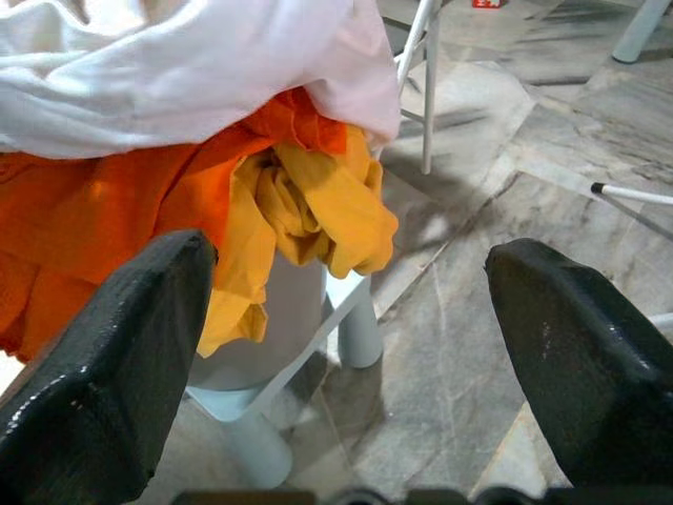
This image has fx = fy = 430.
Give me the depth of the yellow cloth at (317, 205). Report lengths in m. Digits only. 0.262
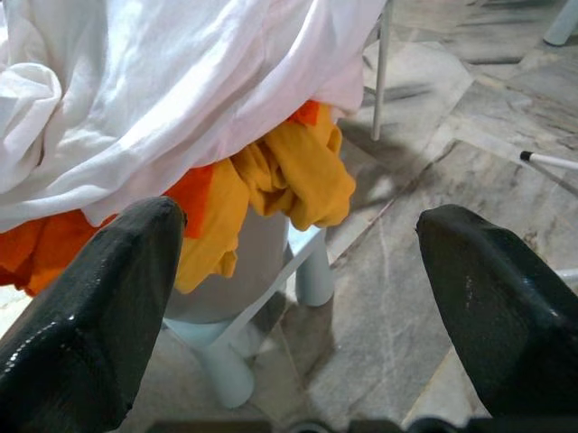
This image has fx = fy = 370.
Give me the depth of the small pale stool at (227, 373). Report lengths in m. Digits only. 0.610
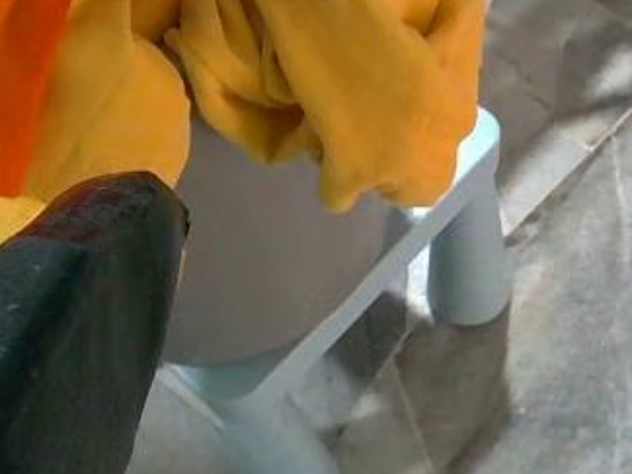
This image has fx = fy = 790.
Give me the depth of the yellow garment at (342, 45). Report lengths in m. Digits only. 0.221
